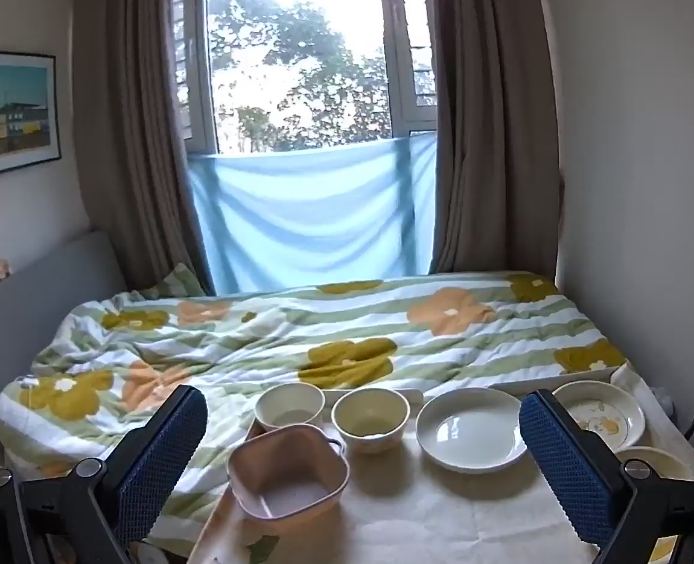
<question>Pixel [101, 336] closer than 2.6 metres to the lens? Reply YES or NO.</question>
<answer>YES.</answer>
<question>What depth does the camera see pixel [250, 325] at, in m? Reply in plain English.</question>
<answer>From the viewpoint of this photo, pixel [250, 325] is 1.217 metres away.</answer>
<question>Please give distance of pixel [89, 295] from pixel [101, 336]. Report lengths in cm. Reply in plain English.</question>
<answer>A string stretched from pixel [89, 295] to pixel [101, 336] would measure 36.5 centimetres.</answer>
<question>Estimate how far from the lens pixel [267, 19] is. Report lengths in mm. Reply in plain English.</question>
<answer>The z-distance from the camera to pixel [267, 19] is 1380 millimetres.</answer>
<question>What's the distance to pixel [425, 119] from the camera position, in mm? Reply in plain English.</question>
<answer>The distance between the lens and pixel [425, 119] is 1524 millimetres.</answer>
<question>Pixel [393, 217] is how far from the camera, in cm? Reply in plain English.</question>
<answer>From where the picture was taken, pixel [393, 217] is about 166.9 centimetres away.</answer>
